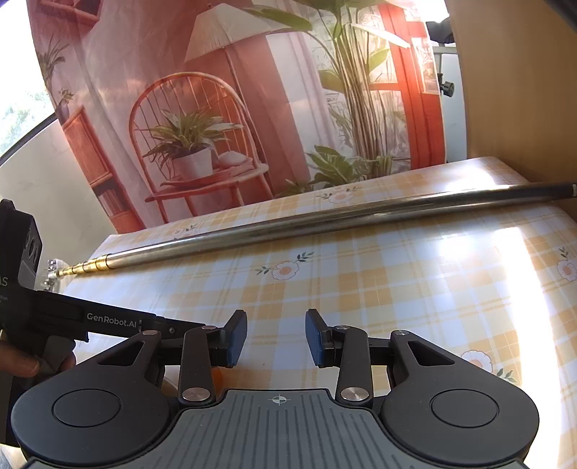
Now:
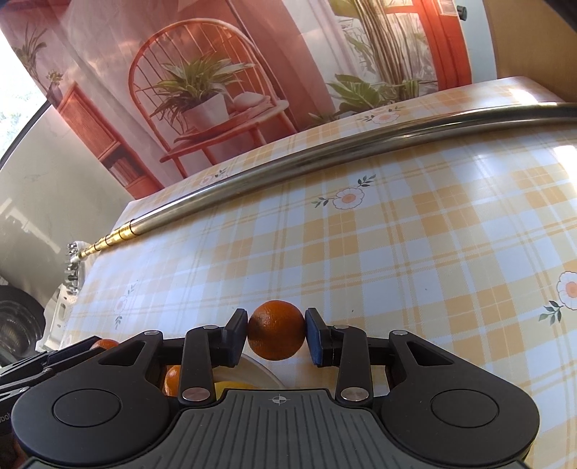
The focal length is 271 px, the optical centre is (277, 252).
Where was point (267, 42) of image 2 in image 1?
[257, 106]
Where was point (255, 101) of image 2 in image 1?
[238, 161]
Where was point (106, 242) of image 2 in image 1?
[83, 268]
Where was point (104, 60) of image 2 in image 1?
[111, 93]
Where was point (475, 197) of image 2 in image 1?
[395, 279]
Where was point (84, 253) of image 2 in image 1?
[61, 273]
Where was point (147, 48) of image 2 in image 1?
[151, 92]
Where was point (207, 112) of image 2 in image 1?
[194, 164]
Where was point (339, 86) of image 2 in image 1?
[316, 157]
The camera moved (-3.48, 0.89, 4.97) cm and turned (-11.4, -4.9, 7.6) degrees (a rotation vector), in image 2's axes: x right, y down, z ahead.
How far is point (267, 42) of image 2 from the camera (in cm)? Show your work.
Match in image 1: (257, 106)
Lens distortion: too large to triangulate
Estimated depth ≈ 49.6 cm
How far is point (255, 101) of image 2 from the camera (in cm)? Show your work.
Match in image 1: (238, 161)
Lens distortion: too large to triangulate
Estimated depth ≈ 63.6 cm
